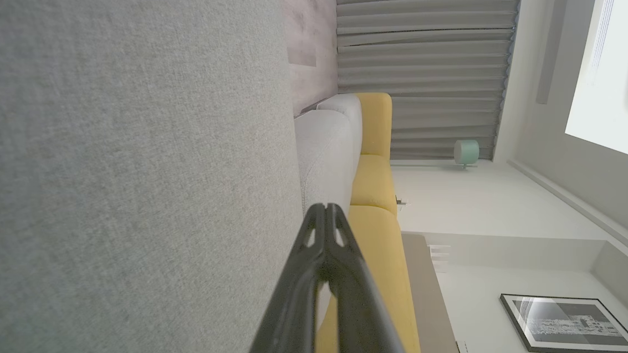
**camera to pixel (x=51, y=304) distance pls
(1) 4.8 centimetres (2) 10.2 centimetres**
2

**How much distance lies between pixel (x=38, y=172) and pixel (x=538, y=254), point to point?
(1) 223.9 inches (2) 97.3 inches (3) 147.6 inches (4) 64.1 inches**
2

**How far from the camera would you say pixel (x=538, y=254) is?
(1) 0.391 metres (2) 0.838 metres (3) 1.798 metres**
3

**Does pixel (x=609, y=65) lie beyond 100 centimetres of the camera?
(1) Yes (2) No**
1

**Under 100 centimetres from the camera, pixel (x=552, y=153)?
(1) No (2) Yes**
1

